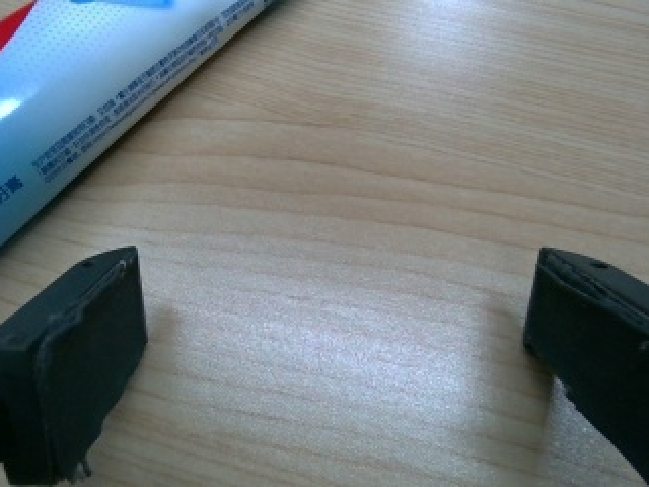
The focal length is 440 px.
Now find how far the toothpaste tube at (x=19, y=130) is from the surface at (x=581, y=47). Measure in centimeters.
17.1
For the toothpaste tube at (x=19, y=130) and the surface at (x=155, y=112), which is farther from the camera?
surface at (x=155, y=112)
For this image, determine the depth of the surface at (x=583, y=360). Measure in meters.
0.077
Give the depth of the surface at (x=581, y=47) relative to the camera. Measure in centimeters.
15.4
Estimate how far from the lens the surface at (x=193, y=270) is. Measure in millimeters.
109
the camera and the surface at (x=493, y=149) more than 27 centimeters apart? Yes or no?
No
